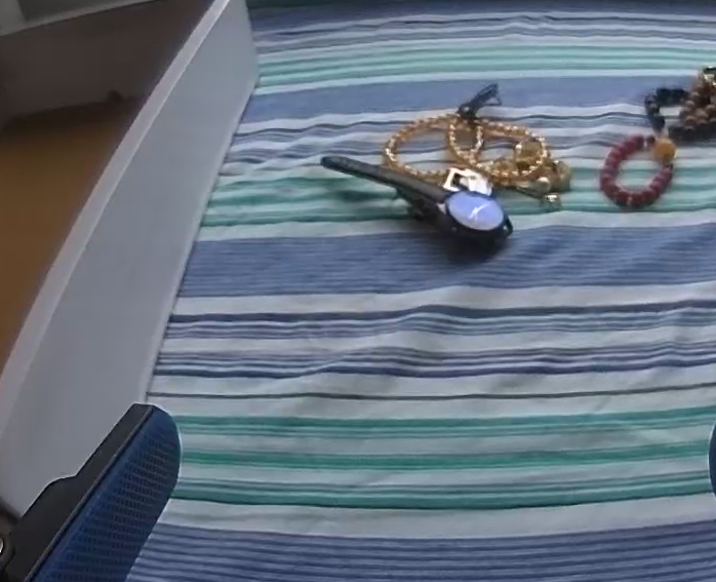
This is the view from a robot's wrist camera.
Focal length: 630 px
Please determine how far apart the spot at pixel <700, 250> and the spot at pixel <336, 387> are. [inches] Just the number.
9.3
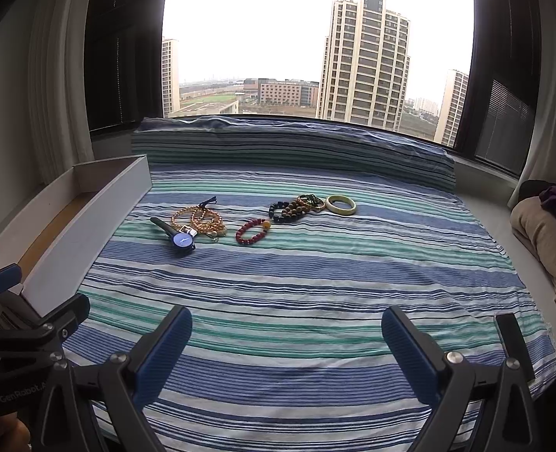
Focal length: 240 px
Please determine how far apart the spot at pixel <173, 247> and the spot at pixel <261, 149> are. [inches] Just the number.
17.4
